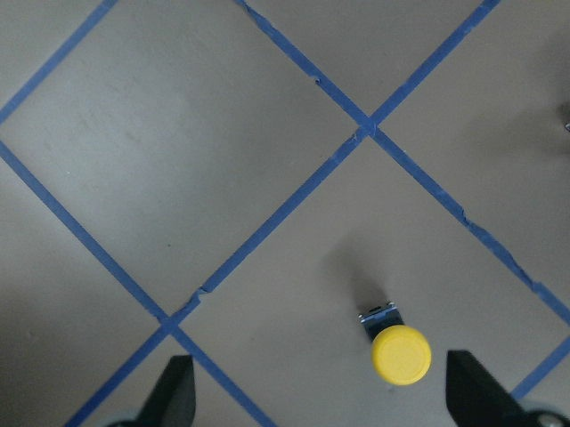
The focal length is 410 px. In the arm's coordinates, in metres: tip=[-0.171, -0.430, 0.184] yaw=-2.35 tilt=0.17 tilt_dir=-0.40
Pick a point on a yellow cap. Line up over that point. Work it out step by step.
Yellow cap: pixel (401, 355)
Spot straight below the gripper: (317, 298)
Error right in the image ≈ 0.054 m
Error up in the image ≈ -0.027 m
Image right, in the arm's axes = (cos(yaw), sin(yaw)) = (cos(-2.35), sin(-2.35)) = (-0.703, -0.711)
Image up, in the arm's axes = (-sin(yaw), cos(yaw)) = (0.711, -0.703)
Move = error right · image right + error up · image up = 0.054 · (-0.703, -0.711) + (-0.027) · (0.711, -0.703) = (-0.057, -0.019) m
New position = tip + move = (-0.171, -0.430) + (-0.057, -0.019) = (-0.228, -0.449) m
Distance to move = √((-0.057)² + (-0.019)²) = 0.060 m
Already lined up (within 0.02 m)? 0.060 ≥ 0.02, so no
